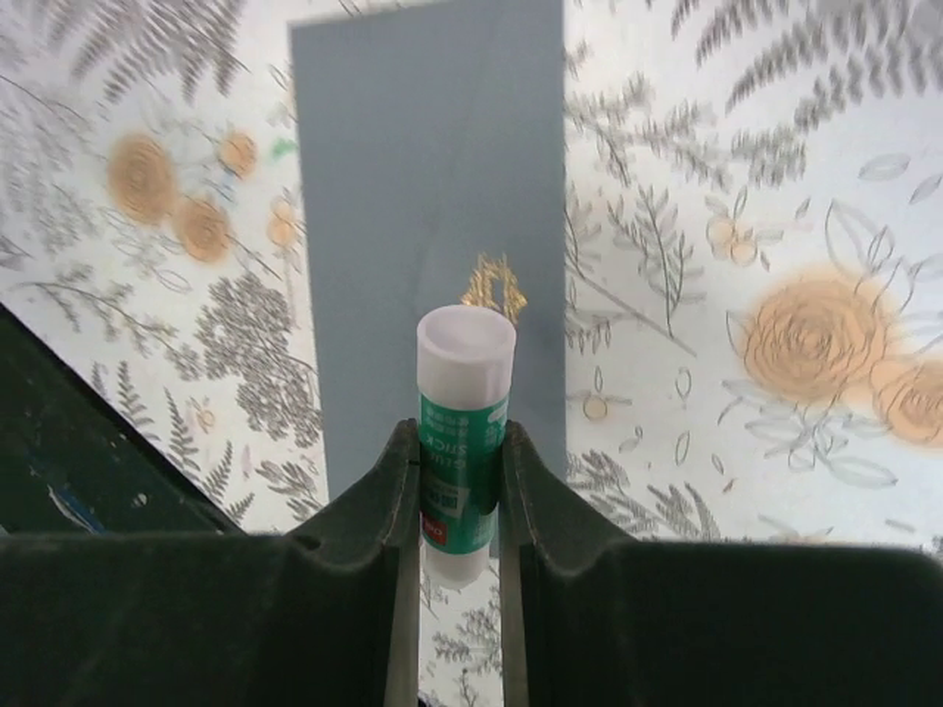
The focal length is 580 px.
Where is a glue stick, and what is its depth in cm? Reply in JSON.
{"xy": [466, 342], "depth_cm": 11.0}
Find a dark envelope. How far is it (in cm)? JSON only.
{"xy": [430, 106], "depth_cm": 21.7}
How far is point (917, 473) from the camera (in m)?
0.192
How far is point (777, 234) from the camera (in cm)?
19.0
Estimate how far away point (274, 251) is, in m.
0.252
